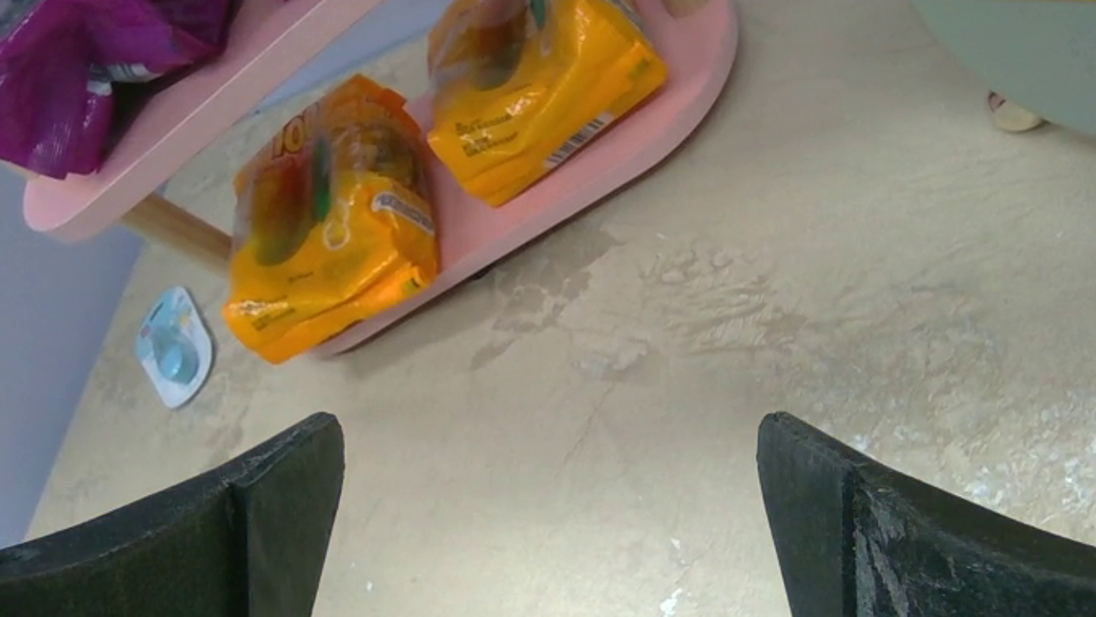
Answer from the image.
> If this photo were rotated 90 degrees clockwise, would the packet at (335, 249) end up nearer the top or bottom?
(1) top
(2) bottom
1
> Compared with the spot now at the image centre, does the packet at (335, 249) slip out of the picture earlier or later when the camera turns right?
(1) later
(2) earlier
2
